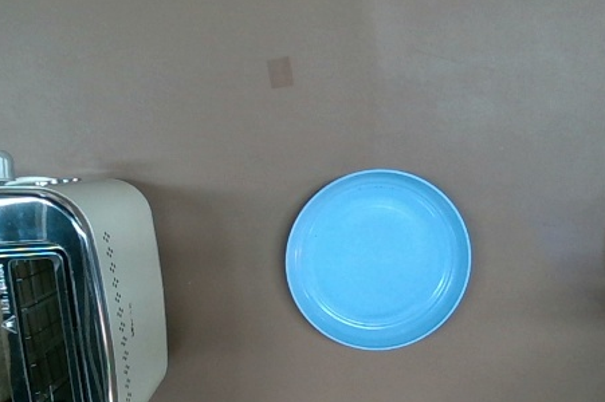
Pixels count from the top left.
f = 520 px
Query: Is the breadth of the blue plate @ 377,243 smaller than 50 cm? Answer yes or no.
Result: Yes.
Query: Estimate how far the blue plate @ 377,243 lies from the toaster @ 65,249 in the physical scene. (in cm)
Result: 31.9
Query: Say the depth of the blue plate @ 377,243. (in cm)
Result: 57.1
